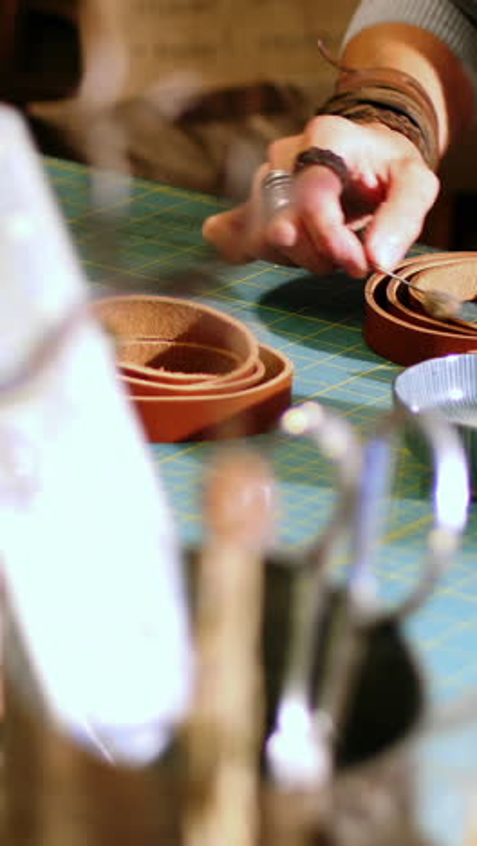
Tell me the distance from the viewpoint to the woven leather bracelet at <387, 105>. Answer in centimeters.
about 115.1 centimeters
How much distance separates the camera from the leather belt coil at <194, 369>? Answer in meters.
about 0.970 meters
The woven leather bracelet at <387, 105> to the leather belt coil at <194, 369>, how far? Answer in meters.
about 0.258 meters
